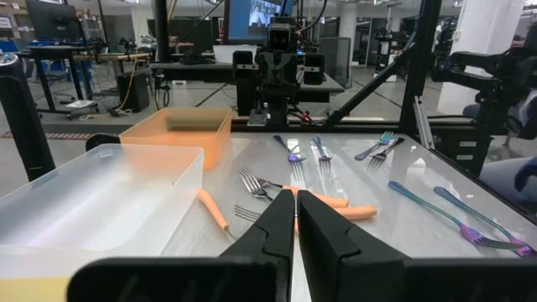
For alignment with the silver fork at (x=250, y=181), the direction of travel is left.
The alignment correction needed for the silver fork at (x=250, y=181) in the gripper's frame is 5.0 cm left and 16.7 cm down.
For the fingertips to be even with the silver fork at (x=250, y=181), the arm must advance 36.2 cm.
